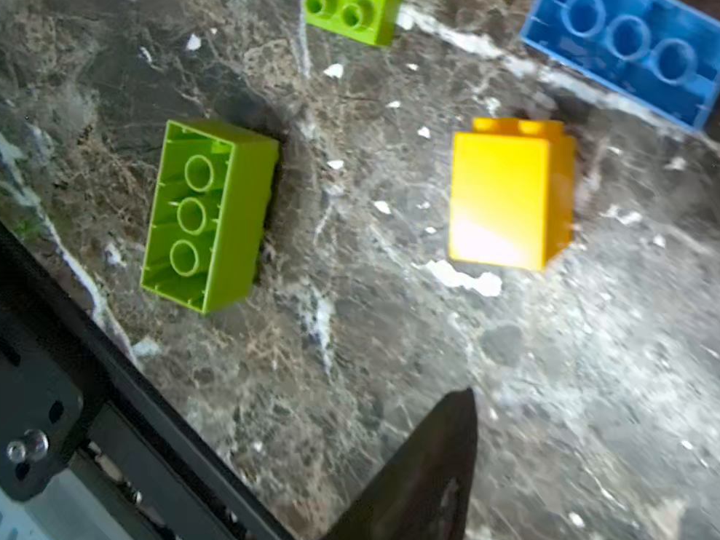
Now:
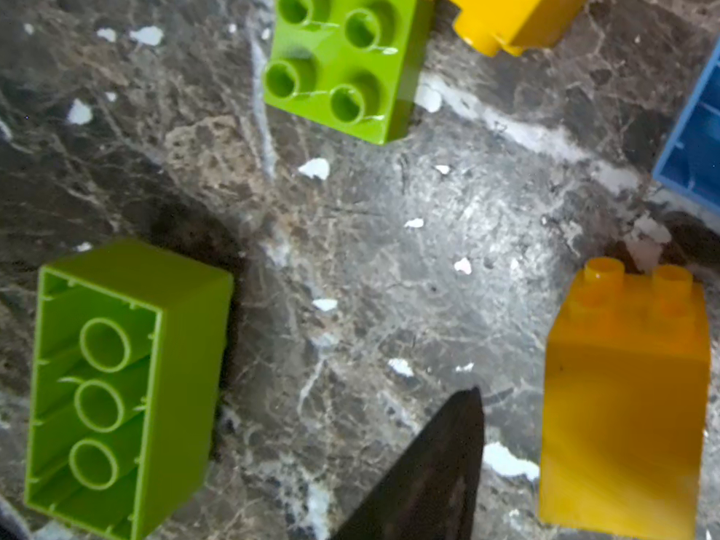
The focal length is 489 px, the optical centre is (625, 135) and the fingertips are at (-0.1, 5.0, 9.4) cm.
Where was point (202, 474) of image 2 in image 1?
[248, 292]
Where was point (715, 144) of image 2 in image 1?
[557, 20]
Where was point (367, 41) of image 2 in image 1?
out of view
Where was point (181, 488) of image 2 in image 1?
[236, 284]
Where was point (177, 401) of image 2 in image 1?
[238, 215]
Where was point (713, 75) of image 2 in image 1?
out of view
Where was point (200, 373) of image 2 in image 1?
[254, 199]
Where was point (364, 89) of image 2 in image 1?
[363, 8]
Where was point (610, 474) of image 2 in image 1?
[488, 217]
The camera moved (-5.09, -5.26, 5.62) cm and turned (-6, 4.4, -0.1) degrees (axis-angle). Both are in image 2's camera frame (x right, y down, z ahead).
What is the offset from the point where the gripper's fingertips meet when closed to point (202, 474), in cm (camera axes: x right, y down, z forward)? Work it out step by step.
Match in image 1: (248, 292)
Lens distortion: small
With the camera's turn undone = (248, 292) rotated by (6, -4.4, 0.1) degrees = (196, 245)
Parallax in y = 245 - 474 = -229 px
Pixels from centre = 245 - 135 = 110 px
Depth = (focal length × move down - pixels from centre × move ahead) / parallax = (489 × (-5.26) - 110 × 5.62) / (-229) = (-2572.14 - 618.2) / (-229) = -3190.34 / (-229) = 13.9 cm
Right of the camera ≈ -12.1 cm
Down from the camera ≈ 9.0 cm
Offset = (right, down, depth) - fingertips = (-12.1, 9.0, 13.9) - (-0.1, 5.0, 9.4) = (-12.0, 4.0, 4.5) cm
Is that point where the fingertips would close? no
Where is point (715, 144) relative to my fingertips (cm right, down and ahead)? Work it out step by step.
Match in image 1: (557, 20)
Lens distortion: small
With the camera's turn undone = (557, 20) rotated by (6, -4.4, 0.1) degrees = (516, -38)
Parallax in x = 516 - 715 = -199 px
Pixels from centre = 516 - 625 = -109 px
Depth = (focal length × move right - pixels from centre × move ahead) / parallax = (489 × (-5.09) - (-109) × 5.62) / (-199) = (-2489.01 - (-612.58)) / (-199) = -1876.43 / (-199) = 9.4 cm
Right of the camera = (x - centre x) × depth / focal length = (715 - 625) × 9.4 / 489 = 1.7 cm
Down from the camera = (y - centre y) × depth / focal length = (144 - 135) × 9.4 / 489 = 0.2 cm
Offset = (right, down, depth) - fingertips = (1.7, 0.2, 9.4) - (-0.1, 5.0, 9.4) = (1.8, -4.8, 0.0) cm
Is that point where the fingertips would close? no
